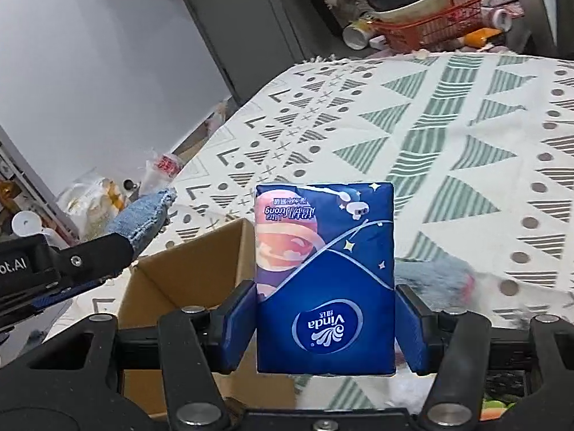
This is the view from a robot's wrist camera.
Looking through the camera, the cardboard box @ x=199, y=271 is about 44 centimeters away.
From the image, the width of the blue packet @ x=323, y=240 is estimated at 4 centimeters.
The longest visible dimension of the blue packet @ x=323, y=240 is 6 centimeters.
